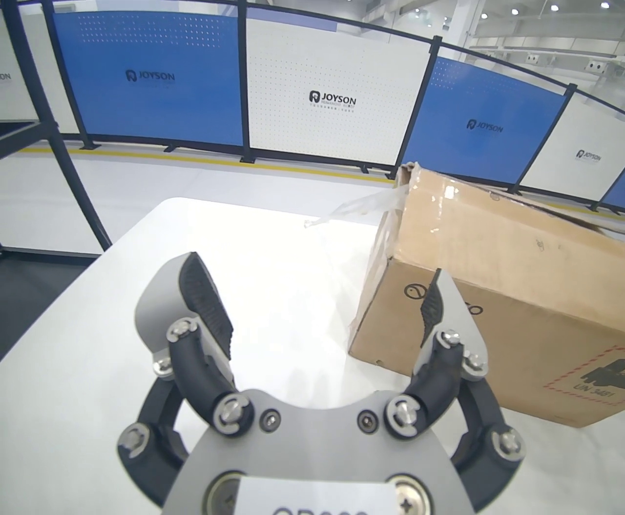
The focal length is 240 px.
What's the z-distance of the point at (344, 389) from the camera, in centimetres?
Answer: approx. 25.9 cm
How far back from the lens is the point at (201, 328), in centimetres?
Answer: approx. 8.2 cm
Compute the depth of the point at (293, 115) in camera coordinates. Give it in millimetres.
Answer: approx. 2023 mm
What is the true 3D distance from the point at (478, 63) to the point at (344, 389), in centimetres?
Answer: approx. 273.1 cm
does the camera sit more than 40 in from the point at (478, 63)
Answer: yes
